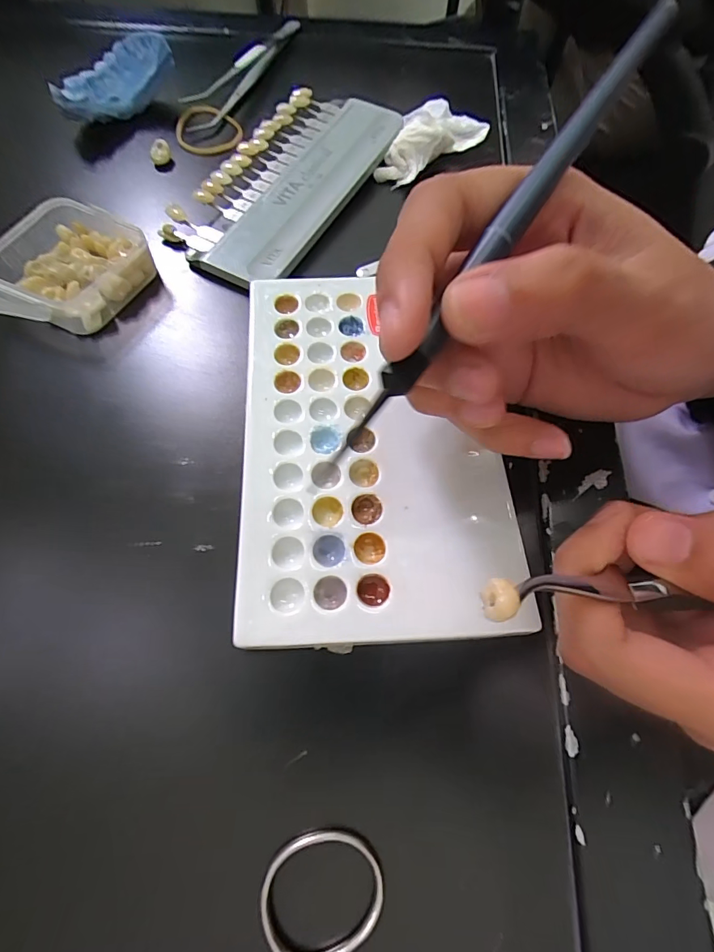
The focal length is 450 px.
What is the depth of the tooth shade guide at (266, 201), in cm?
23.2
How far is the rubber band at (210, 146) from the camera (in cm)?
26.4
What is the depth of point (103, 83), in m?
0.24
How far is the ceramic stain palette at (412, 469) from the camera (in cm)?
16.6
